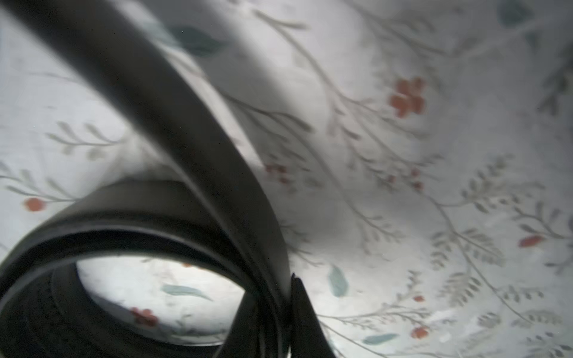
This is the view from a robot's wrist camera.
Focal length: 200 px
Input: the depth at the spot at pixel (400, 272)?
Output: Around 11.2 centimetres.
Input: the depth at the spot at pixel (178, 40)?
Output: Around 7.1 centimetres.
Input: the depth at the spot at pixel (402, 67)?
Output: Around 7.4 centimetres.
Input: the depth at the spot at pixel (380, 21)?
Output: Around 6.8 centimetres.
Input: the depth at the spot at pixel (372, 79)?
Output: Around 7.5 centimetres.
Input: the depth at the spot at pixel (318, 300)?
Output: Around 12.1 centimetres.
